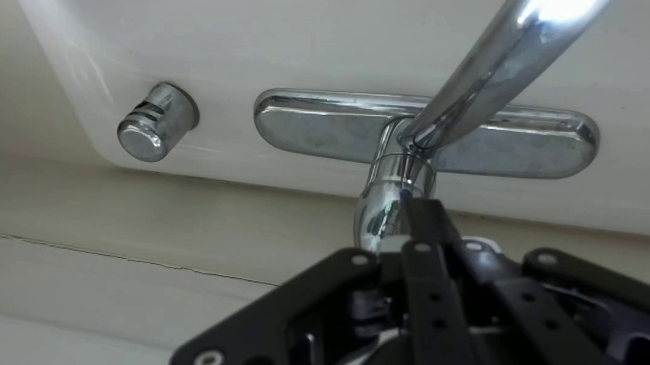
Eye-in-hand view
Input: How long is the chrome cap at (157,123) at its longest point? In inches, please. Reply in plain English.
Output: The overall length of the chrome cap at (157,123) works out to 3 inches.
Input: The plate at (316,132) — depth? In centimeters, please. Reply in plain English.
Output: The plate at (316,132) has a depth from the camera of 37 centimeters.
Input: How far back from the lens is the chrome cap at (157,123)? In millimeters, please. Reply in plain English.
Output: The distance between the lens and the chrome cap at (157,123) is 361 millimeters.
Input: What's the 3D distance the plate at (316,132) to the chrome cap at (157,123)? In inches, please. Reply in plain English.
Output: The plate at (316,132) and the chrome cap at (157,123) are 5 inches apart.
